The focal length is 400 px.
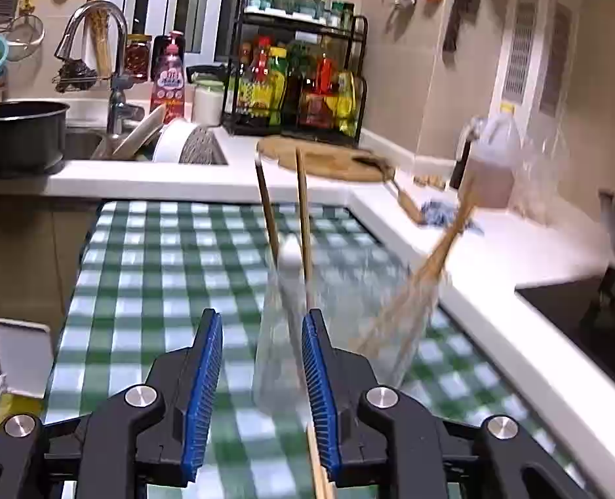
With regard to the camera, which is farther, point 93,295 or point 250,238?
point 250,238

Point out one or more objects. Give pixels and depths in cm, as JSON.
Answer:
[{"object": "checked cloth", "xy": [160, 265], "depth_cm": 53.8}]

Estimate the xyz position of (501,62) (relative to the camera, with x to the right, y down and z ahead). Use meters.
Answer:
(0.535, -0.484, 0.908)

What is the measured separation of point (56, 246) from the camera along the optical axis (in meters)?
0.684

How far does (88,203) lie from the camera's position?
667 mm

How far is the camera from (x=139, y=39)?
1.033m

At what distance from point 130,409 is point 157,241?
1.834 ft

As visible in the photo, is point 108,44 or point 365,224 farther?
point 108,44

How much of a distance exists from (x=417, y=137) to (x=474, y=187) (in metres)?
0.199

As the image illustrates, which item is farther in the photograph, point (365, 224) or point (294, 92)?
point (294, 92)

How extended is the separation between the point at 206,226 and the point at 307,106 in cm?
63.6

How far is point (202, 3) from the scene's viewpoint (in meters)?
1.116

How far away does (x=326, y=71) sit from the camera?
1.098 m

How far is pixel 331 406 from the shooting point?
0.083 meters

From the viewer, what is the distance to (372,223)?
73.8 cm

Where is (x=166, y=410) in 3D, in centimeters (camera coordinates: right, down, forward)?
(-2.9, 3.5, 7.6)

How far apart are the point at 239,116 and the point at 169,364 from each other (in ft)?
3.611

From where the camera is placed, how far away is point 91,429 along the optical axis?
0.212 feet
